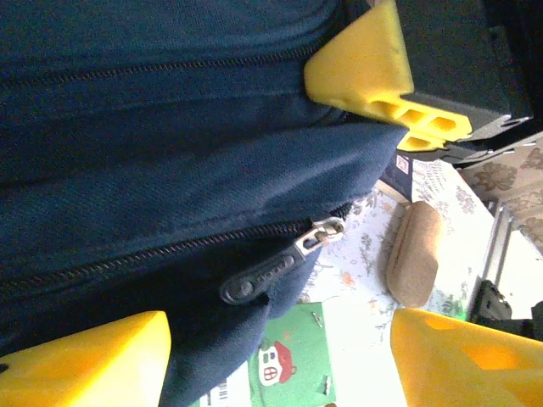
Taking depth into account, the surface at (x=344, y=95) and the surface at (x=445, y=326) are 8.0 centimetres apart.
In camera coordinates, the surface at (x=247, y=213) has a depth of 9.3 centimetres.
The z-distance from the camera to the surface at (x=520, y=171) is 60.1 centimetres.
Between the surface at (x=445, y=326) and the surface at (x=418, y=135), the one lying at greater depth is the surface at (x=418, y=135).
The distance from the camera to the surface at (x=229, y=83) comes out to 11.4 centimetres.
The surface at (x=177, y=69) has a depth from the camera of 10.6 centimetres.
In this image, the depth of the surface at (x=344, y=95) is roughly 11.7 centimetres.
